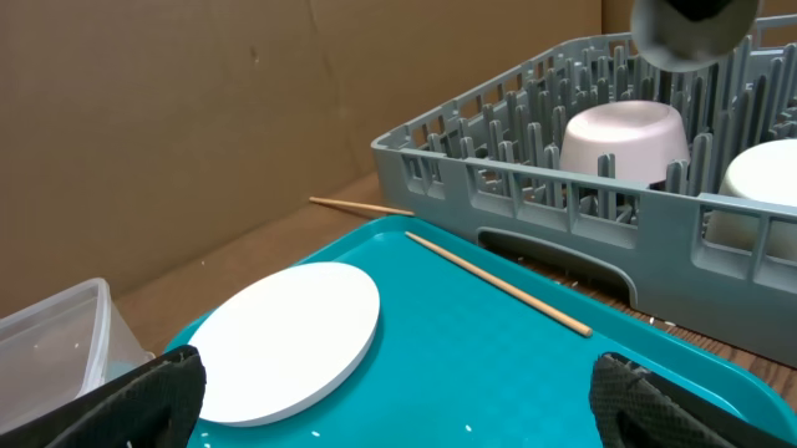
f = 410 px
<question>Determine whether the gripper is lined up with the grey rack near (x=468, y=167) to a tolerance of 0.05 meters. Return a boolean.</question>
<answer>False</answer>
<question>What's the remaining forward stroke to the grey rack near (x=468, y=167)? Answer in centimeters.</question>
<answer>30.0 centimeters</answer>
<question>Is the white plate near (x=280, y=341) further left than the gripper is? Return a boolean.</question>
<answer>True</answer>
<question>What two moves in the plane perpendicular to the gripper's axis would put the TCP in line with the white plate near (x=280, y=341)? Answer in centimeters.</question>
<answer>Left by 10.8 centimeters, down by 18.4 centimeters</answer>
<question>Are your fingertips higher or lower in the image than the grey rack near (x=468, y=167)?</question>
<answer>Lower</answer>
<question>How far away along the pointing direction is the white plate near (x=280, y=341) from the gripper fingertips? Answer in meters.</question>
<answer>0.212 meters</answer>
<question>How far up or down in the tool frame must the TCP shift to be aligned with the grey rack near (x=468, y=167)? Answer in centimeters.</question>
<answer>Down by 4.8 centimeters</answer>
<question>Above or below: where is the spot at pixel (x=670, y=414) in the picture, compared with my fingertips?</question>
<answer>Below</answer>
